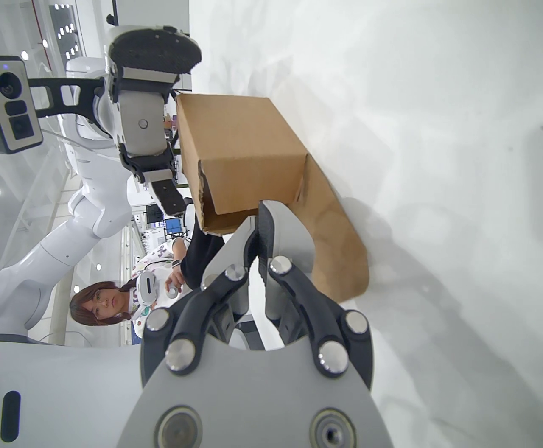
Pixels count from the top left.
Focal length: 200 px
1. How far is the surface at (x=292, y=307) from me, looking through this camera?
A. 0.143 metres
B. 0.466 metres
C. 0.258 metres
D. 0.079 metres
D.
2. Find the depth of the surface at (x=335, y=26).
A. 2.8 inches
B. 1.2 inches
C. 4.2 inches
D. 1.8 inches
C.
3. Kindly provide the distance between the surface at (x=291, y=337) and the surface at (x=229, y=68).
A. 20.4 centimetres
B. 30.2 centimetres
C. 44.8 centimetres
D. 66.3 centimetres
B.
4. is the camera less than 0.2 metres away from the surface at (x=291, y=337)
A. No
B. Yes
B.
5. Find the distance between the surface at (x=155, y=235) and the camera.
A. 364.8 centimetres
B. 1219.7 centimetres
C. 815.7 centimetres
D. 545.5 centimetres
D.
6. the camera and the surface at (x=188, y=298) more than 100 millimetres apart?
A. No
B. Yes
A.
